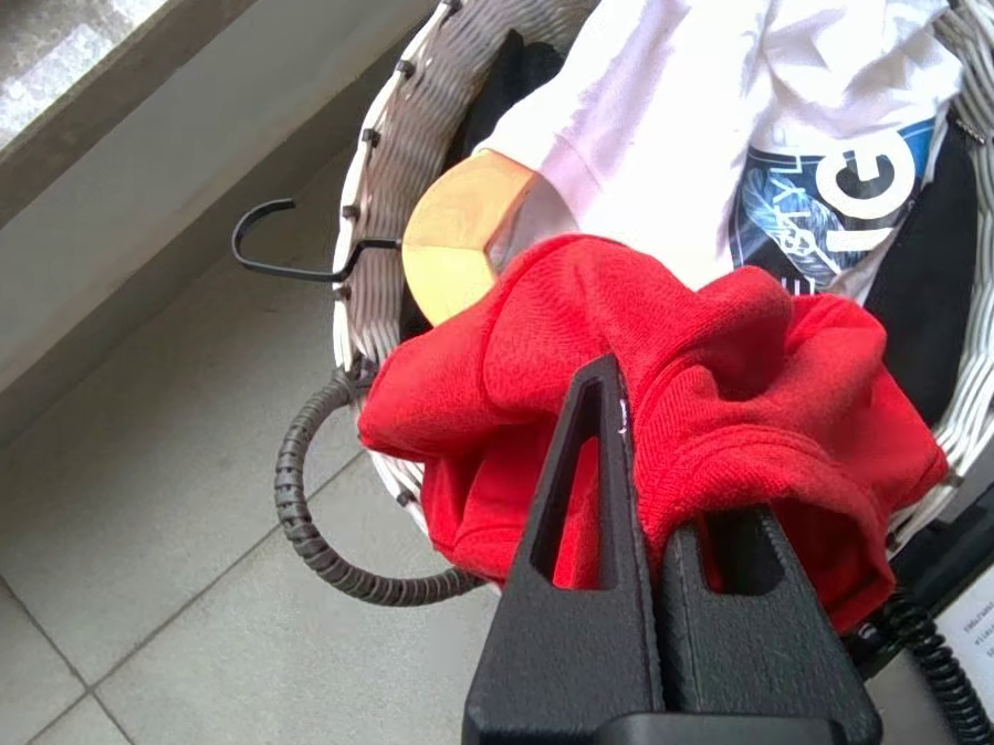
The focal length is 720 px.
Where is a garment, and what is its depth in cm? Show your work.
Location: (920, 296)
Opposite edges: (879, 265), (972, 283)
Size in the image = sqrt((972 - 879)^2 + (283 - 265)^2) = 95 px
Physical size ≈ 4.8 cm
Distance = focal length * physical size / size in the image = 720 * 4.8 / 95 = 36.4 cm
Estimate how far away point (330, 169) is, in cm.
67.2
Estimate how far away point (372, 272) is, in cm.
37.5
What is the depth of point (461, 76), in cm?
38.8
